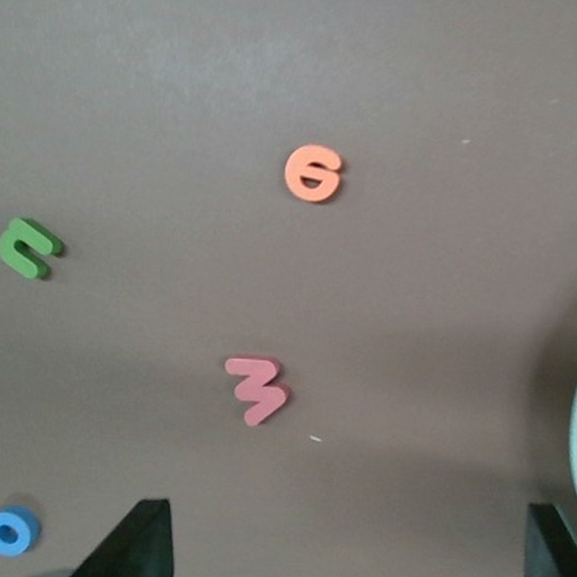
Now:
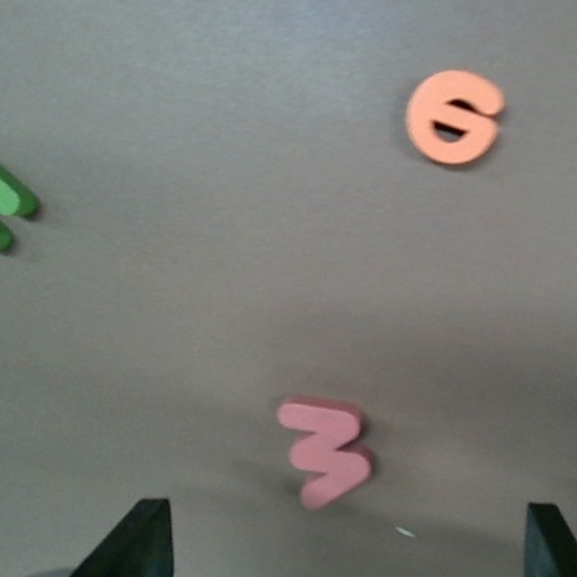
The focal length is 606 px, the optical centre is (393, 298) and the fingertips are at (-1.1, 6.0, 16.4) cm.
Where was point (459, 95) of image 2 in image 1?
[315, 160]
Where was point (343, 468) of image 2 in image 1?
[270, 397]
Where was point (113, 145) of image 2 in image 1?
[107, 206]
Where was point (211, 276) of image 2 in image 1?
[176, 283]
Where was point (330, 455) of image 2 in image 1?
[260, 390]
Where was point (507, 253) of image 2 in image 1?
[356, 253]
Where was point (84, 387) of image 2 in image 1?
[102, 361]
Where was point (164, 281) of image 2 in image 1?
[147, 289]
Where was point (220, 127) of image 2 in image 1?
[173, 188]
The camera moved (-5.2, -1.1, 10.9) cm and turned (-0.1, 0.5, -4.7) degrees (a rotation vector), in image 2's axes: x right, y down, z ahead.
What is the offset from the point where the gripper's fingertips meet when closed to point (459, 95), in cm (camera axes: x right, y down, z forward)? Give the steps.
Same point in image 1: (315, 160)
Lens distortion: small
Corrected for the turn = (315, 160) rotated by (0.1, -0.5, 4.7) degrees = (321, 153)
Disparity in x = 321 - 459 = -138 px
Pixels from centre = 321 - 393 = -72 px
Depth = (focal length * move right - pixels from centre * move ahead) / disparity = (606 * (-5.2) - (-72) * 10.9) / (-138) = (-3151.2 - (-784.8)) / (-138) = -2366.4 / (-138) = 17.1 cm
Right of the camera = (x - centre x) * depth / focal length = (459 - 393) * 17.1 / 606 = 1.9 cm
Down from the camera = (y - centre y) * depth / focal length = (95 - 298) * 17.1 / 606 = -5.7 cm
From the fingertips = (right, down, depth) - fingertips = (1.9, -5.7, 17.1) - (-1.1, 6.0, 16.4) = (3.0, -11.7, 0.7) cm
Between the fingers? no
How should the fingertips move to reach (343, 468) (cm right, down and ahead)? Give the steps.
Same point in image 1: (270, 397)
Lens distortion: small
Corrected for the turn = (270, 397) rotated by (0.1, -0.5, 4.7) degrees = (257, 385)
Disparity in x = 257 - 343 = -86 px
Pixels from centre = 257 - 393 = -136 px
Depth = (focal length * move right - pixels from centre * move ahead) / disparity = (606 * (-5.2) - (-136) * 10.9) / (-86) = (-3151.2 - (-1482.4)) / (-86) = -1668.8 / (-86) = 19.4 cm
Right of the camera = (x - centre x) * depth / focal length = (343 - 393) * 19.4 / 606 = -1.6 cm
Down from the camera = (y - centre y) * depth / focal length = (468 - 298) * 19.4 / 606 = 5.4 cm
From the fingertips = (right, down, depth) - fingertips = (-1.6, 5.4, 19.4) - (-1.1, 6.0, 16.4) = (-0.5, -0.6, 3.0) cm
Between the fingers? no
